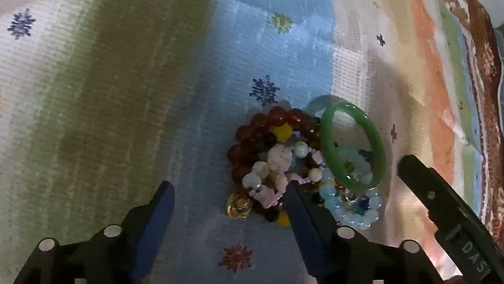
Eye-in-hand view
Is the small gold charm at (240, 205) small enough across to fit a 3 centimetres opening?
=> Yes.
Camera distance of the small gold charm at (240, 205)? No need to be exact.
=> About 14 centimetres.
